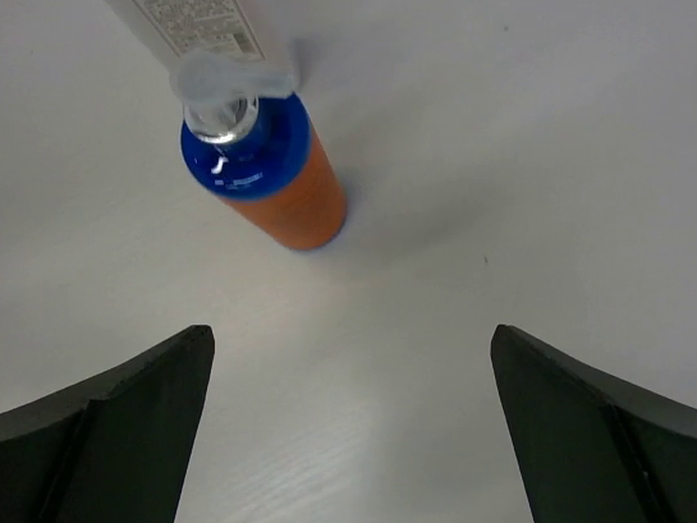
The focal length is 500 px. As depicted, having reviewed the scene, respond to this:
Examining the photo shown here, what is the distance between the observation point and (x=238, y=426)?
0.318 metres

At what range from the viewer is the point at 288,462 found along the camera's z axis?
0.310 metres

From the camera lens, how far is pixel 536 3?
0.338 meters

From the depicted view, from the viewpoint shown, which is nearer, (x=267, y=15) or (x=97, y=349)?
(x=267, y=15)

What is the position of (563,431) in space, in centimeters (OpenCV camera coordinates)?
(4.3, 3.4, 9.8)

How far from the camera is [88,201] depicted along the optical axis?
1.166 ft

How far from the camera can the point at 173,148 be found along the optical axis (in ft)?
1.161

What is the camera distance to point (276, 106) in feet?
0.630

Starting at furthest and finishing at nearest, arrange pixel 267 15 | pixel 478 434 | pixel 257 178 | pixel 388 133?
pixel 388 133 > pixel 478 434 > pixel 267 15 > pixel 257 178

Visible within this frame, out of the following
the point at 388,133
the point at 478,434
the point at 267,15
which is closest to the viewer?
the point at 267,15

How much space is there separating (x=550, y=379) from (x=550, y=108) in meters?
0.269

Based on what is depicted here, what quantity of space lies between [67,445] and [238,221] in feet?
0.884

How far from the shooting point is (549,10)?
336 millimetres

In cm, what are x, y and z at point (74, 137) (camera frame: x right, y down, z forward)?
(-19.8, -9.0, 36.5)

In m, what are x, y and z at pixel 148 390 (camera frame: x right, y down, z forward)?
(-0.043, 0.028, 0.107)

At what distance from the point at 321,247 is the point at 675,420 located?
26.4 centimetres

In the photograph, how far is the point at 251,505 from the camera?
1.014ft

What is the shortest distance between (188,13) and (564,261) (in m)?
0.252

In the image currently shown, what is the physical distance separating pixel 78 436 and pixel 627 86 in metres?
0.358

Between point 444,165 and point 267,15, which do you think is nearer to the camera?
point 267,15

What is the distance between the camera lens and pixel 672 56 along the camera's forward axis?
1.052 feet

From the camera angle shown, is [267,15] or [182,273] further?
[182,273]

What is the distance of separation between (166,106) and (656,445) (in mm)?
365
